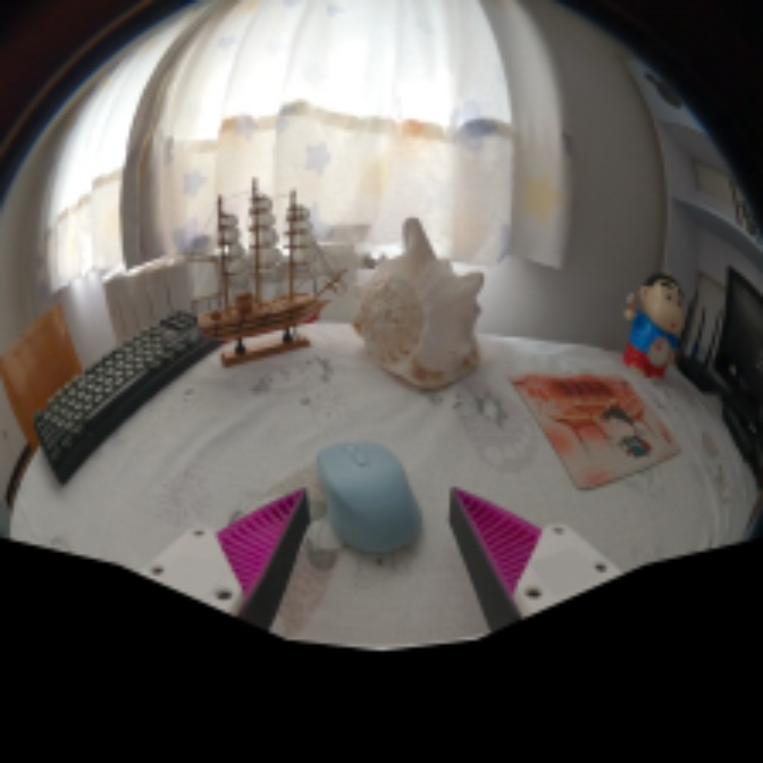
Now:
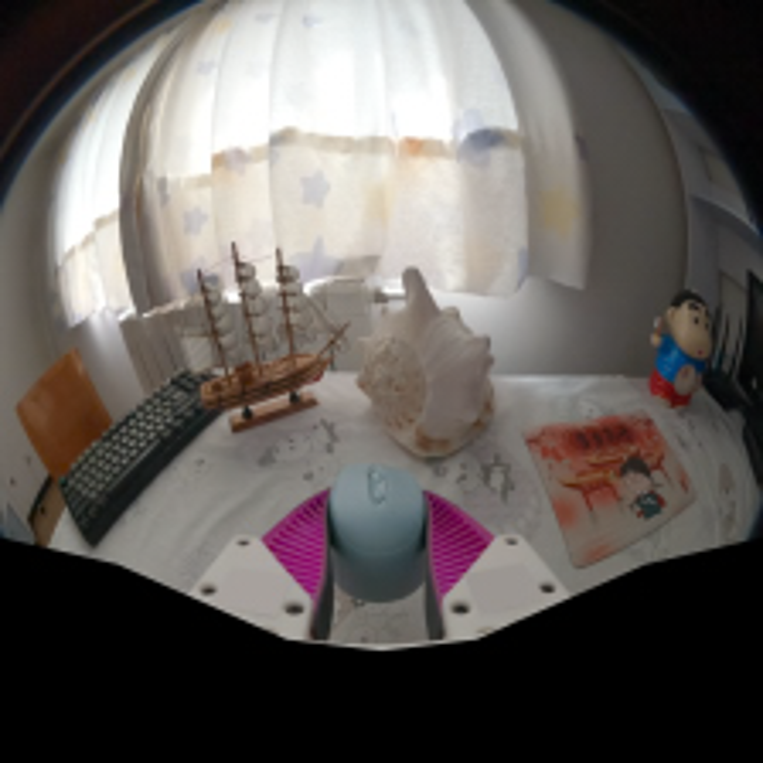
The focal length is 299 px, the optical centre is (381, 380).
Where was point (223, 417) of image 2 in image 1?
[214, 353]
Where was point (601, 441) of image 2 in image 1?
[582, 390]
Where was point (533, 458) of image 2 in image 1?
[521, 397]
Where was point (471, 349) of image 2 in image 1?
[467, 284]
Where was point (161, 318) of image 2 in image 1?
[148, 276]
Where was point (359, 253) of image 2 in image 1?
[350, 222]
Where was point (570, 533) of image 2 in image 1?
[567, 458]
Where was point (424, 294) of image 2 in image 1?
[422, 241]
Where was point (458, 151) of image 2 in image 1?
[454, 136]
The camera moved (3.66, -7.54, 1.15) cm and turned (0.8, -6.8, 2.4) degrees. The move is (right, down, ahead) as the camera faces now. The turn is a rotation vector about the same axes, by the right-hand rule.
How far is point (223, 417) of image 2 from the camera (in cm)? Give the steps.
In image 1: (214, 353)
Lens distortion: too large to triangulate
Estimated depth: about 39.3 cm
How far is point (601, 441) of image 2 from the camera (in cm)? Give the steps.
In image 1: (582, 390)
Lens distortion: too large to triangulate
Estimated depth: about 31.5 cm
